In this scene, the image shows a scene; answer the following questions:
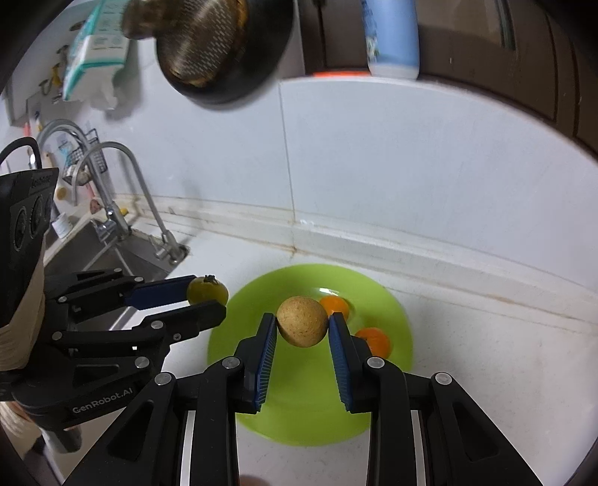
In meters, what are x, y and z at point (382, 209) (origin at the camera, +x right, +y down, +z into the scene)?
(0.101, -0.060, 0.272)

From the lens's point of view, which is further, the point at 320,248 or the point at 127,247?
the point at 127,247

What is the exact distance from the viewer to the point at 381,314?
9.68 inches

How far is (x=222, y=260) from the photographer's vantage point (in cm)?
36.3

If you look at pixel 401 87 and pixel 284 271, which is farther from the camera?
pixel 284 271

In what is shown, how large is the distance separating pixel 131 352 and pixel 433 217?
30.6cm

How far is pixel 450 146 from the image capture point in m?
0.183

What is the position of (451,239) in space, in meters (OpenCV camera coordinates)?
(0.191, -0.024, 0.250)

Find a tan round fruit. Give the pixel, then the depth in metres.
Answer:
(302,322), 0.110 metres

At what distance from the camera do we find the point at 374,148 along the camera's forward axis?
225mm

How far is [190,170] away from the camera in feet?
1.198

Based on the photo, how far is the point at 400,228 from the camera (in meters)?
0.277

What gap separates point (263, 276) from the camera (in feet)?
0.975

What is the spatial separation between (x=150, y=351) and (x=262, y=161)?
27.7 cm

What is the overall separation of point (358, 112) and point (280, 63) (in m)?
0.108

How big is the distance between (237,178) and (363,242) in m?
0.213

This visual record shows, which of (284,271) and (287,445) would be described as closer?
(287,445)

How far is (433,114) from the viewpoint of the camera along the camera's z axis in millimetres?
170
